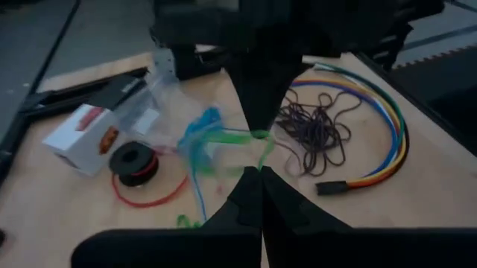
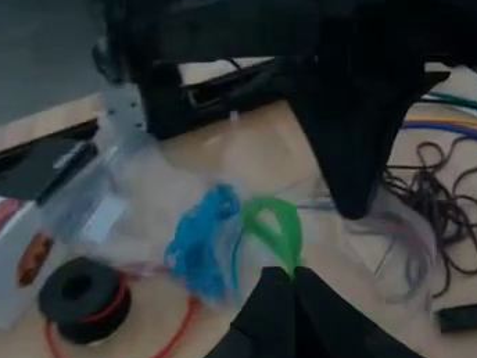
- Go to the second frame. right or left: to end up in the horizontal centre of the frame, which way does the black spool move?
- right
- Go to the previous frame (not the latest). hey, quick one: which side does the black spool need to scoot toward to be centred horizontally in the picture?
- right
